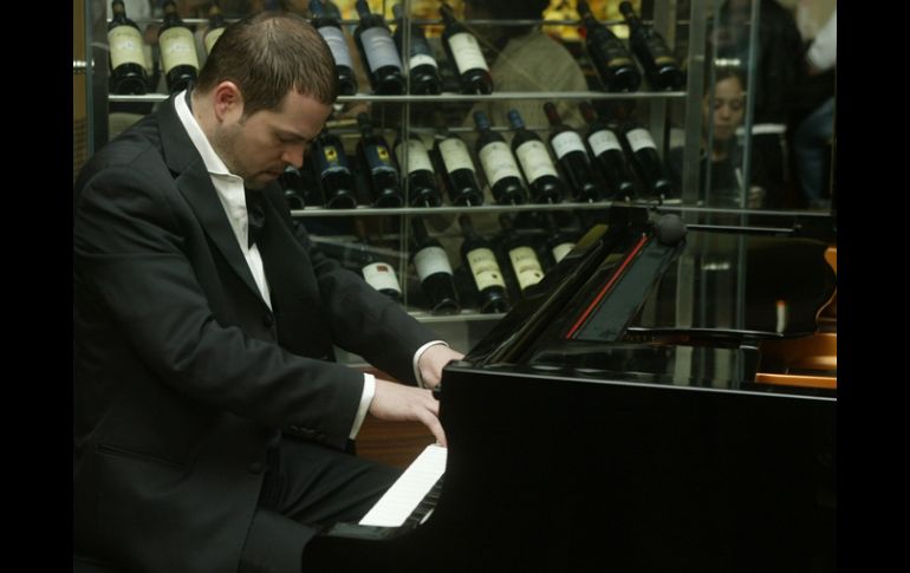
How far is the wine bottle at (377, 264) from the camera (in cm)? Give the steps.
Edge pixels: (368, 217), (394, 299)
True span ≈ 27.4 cm
Span in pixels = √((394 - 368)² + (299 - 217)²) = 86 px
Focal length ≈ 1210 px
Depth = focal length × true span / span in pixels = 1210 × 27.4 / 86 = 385.5 cm
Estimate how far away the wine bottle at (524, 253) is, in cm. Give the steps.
Edge pixels: (501, 215), (531, 288)
True span ≈ 26.0 cm
Span in pixels = √((531 - 501)² + (288 - 215)²) = 79 px
Depth = focal length × true span / span in pixels = 1210 × 26.0 / 79 = 398.2 cm
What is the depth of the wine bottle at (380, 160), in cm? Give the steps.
Edge pixels: (364, 114), (389, 207)
True span ≈ 30.0 cm
Span in pixels = √((389 - 364)² + (207 - 114)²) = 96 px
Depth = focal length × true span / span in pixels = 1210 × 30.0 / 96 = 378.1 cm
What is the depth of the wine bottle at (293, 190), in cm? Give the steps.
Edge pixels: (288, 166), (298, 209)
True span ≈ 13.3 cm
Span in pixels = √((298 - 288)² + (209 - 166)²) = 44 px
Depth = focal length × true span / span in pixels = 1210 × 13.3 / 44 = 365.8 cm
